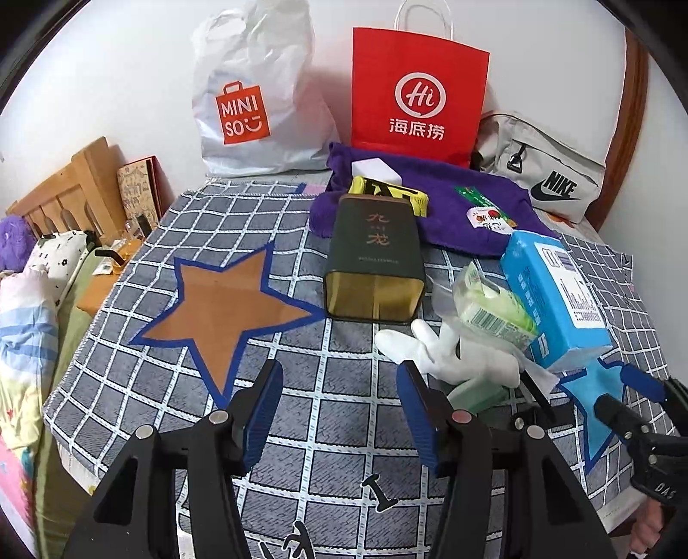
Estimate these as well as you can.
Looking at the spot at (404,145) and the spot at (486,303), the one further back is the spot at (404,145).
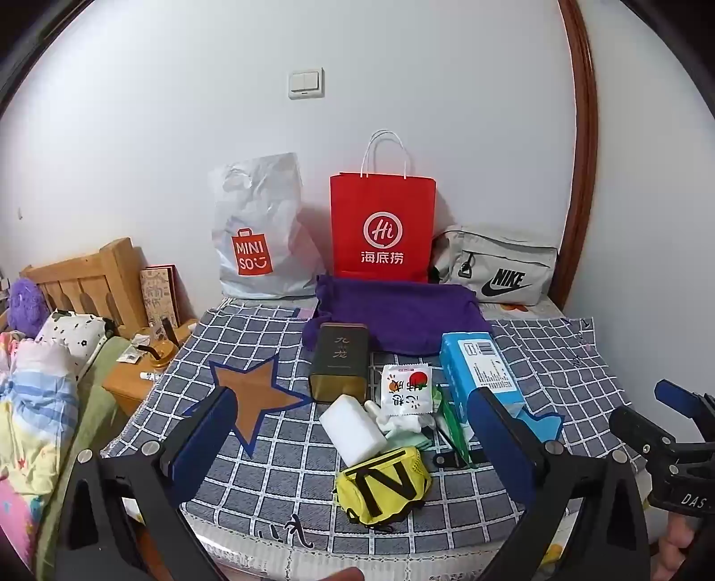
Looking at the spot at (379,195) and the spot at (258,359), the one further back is the spot at (379,195).
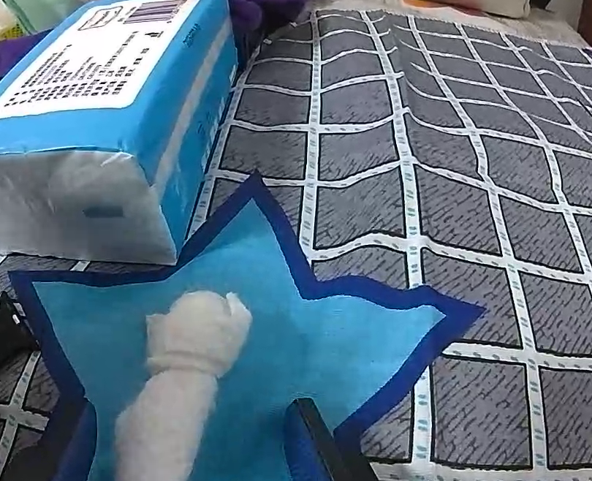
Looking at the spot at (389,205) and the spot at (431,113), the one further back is the spot at (431,113).
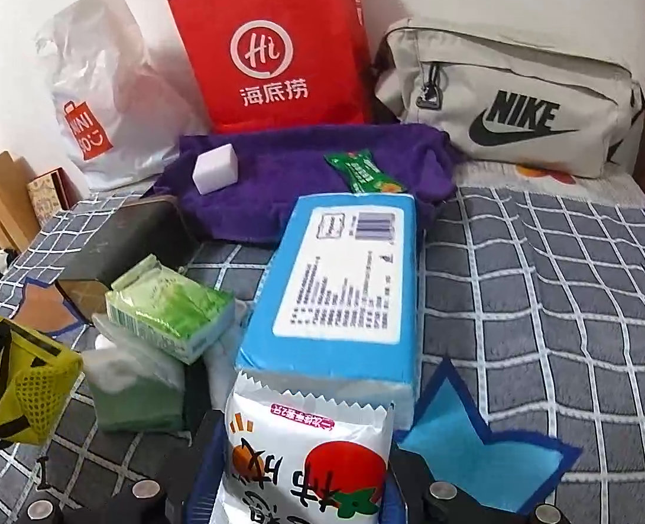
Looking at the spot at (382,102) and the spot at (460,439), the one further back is the spot at (382,102).
